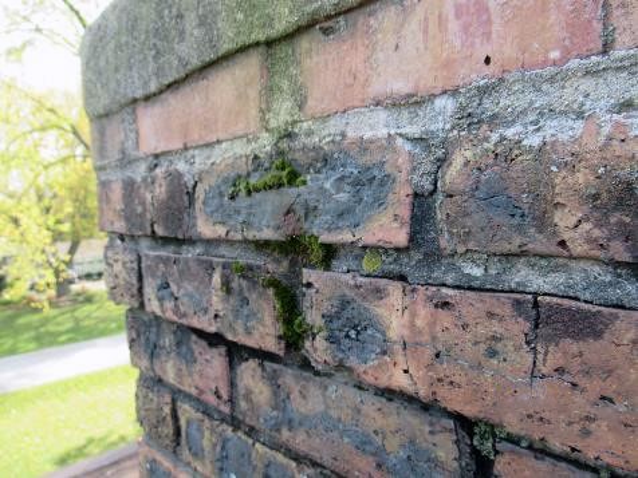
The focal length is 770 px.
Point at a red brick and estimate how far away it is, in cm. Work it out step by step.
Position in the image: (345, 425)
Edges: (237, 390), (457, 462)
Size in the image = sqrt((457 - 237)^2 + (462 - 390)^2) = 231 px
Actual size ≈ 17.0 cm
Distance from the camera = focal length * actual size / size in the image = 770 * 17.0 / 231 = 56.7 cm
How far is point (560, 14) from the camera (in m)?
0.44
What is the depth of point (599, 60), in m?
0.44
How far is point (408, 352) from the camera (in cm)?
51.4
